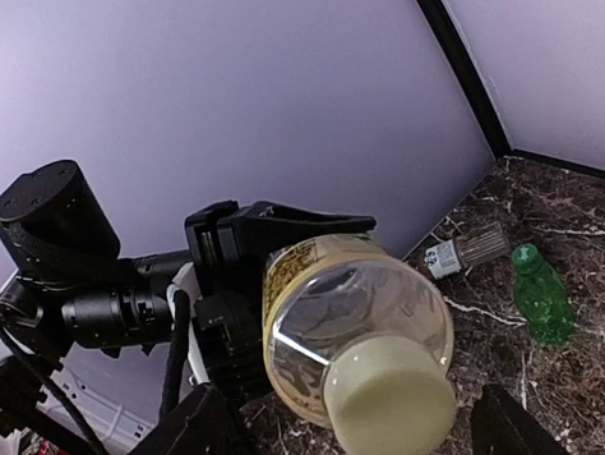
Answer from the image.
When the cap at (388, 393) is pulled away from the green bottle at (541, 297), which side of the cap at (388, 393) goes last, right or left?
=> right
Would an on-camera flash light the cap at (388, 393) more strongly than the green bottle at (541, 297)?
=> yes
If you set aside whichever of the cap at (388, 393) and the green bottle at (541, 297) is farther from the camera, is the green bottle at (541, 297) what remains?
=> no
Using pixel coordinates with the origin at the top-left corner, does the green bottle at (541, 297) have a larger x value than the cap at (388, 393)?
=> yes
